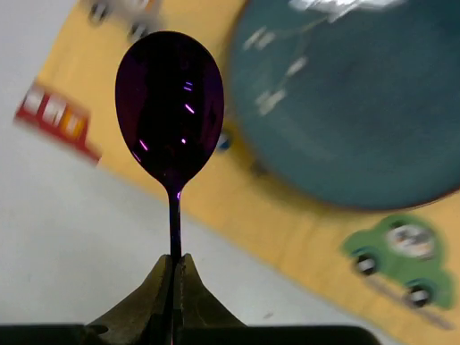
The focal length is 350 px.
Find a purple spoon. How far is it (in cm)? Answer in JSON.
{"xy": [170, 97], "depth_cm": 12.2}
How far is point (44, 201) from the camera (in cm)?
32.2
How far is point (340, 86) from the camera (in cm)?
27.1
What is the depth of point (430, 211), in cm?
26.4
